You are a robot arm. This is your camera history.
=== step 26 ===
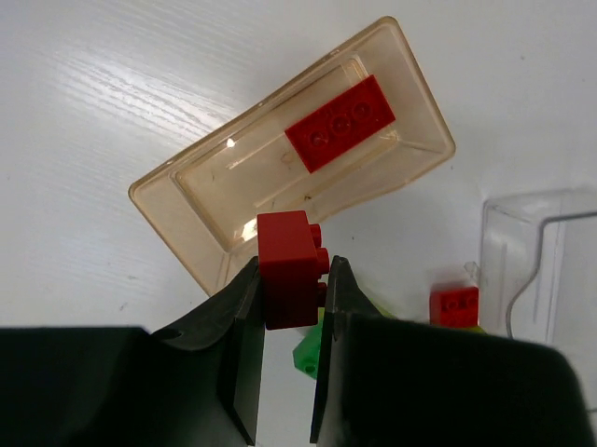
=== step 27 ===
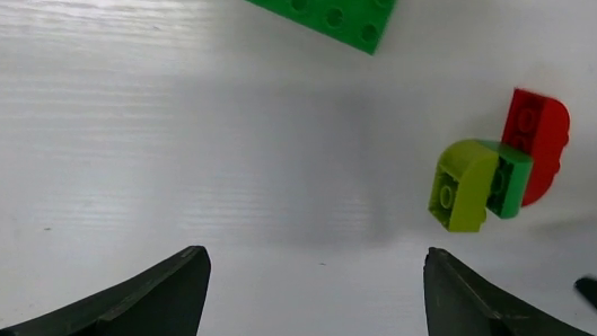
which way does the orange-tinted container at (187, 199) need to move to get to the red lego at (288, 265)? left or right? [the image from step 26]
Right
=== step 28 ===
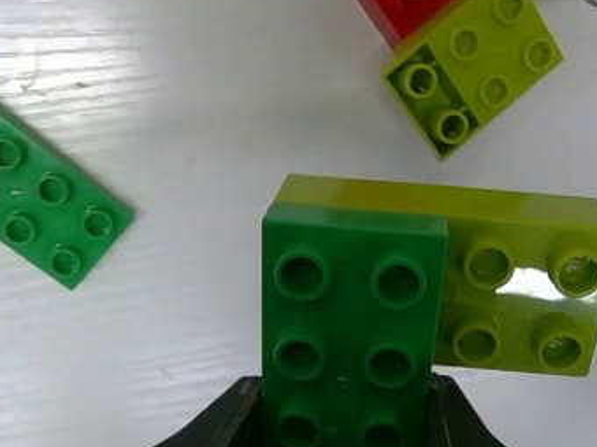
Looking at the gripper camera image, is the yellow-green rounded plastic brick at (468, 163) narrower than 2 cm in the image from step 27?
No
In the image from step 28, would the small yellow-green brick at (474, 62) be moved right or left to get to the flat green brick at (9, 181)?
Left
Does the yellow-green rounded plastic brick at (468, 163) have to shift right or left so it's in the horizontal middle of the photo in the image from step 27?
Left
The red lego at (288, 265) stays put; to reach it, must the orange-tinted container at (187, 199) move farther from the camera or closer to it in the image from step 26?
Closer
